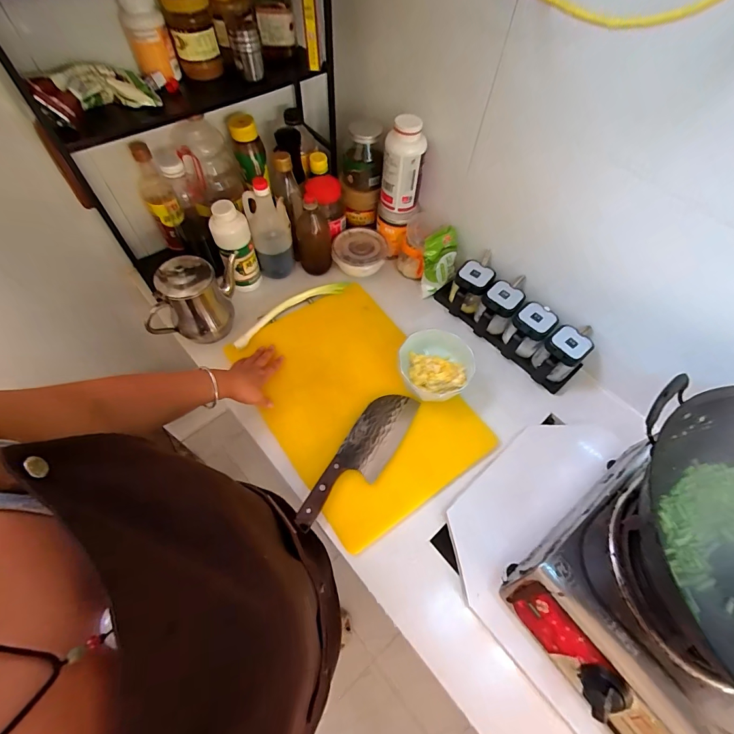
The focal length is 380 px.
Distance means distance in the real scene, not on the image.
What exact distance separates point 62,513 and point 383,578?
0.487 m

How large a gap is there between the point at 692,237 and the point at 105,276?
114.9 cm

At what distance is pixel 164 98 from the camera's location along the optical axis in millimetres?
614

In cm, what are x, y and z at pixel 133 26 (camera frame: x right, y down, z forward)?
(-35.5, -51.7, 57.4)

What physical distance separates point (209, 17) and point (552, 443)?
36.87 inches

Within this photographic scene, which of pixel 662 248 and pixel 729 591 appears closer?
pixel 729 591

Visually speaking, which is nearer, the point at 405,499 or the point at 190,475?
the point at 190,475

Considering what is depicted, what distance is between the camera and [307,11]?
606 mm

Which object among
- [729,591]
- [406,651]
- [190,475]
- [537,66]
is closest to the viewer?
[190,475]

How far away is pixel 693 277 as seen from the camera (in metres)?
0.629

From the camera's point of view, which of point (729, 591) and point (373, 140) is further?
point (373, 140)

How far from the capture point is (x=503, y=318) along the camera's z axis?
792 millimetres

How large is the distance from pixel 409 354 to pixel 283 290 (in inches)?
13.56

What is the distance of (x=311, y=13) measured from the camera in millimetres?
614

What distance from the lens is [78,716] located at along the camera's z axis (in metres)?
0.166

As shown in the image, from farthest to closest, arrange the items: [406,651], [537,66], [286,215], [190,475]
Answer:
[406,651] > [286,215] > [537,66] > [190,475]

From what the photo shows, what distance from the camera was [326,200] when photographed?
824mm

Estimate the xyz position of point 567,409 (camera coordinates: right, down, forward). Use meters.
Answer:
(0.391, 0.084, 0.739)

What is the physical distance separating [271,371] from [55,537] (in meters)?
0.526

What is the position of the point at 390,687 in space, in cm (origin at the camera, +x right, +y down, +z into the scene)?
(6.9, 95.8, 113.1)

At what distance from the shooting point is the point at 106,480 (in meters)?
0.260

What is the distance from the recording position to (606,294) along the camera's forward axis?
2.305 ft

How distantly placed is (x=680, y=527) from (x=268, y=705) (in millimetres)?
517
